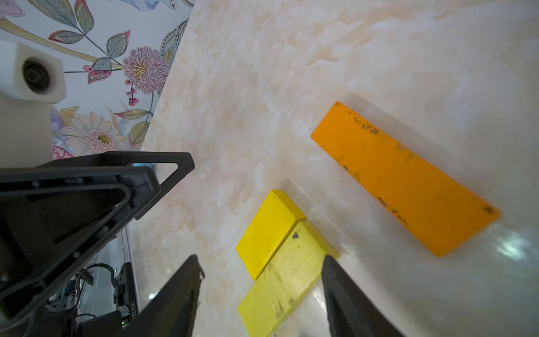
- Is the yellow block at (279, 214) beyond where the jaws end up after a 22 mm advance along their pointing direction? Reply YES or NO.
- YES
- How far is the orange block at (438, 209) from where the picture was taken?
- around 83 mm
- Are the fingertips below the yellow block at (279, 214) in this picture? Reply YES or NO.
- YES
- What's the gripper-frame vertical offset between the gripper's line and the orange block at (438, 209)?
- 34 mm up
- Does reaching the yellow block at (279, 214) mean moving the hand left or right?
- right
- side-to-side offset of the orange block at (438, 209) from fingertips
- 77 mm to the right
